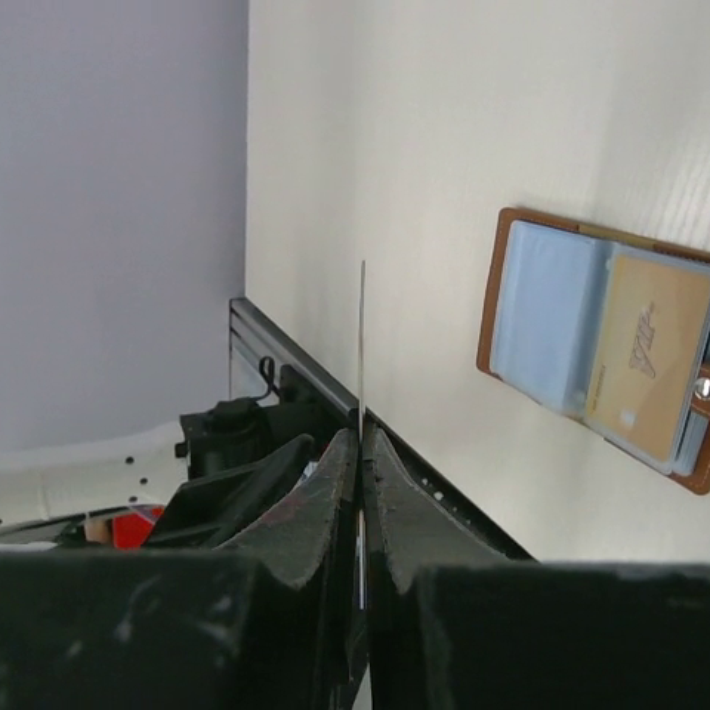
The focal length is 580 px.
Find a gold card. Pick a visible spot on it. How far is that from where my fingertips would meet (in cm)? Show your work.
Where the fingertips would meet: at (362, 438), depth ≈ 14.9 cm
Gold card: at (658, 306), depth ≈ 25.8 cm
Forward = object depth - fingertip depth = 25.8 - 14.9 = 10.9 cm
Right of the fingertips ≈ 13.0 cm
Down from the fingertips ≈ -4.4 cm
Distance = √(forward² + right² + down²) = √(10.9² + 13.0² + (-4.4)²) = 17.5 cm
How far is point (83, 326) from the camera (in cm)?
75.6
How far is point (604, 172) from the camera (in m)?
0.29
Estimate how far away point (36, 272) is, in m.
0.70
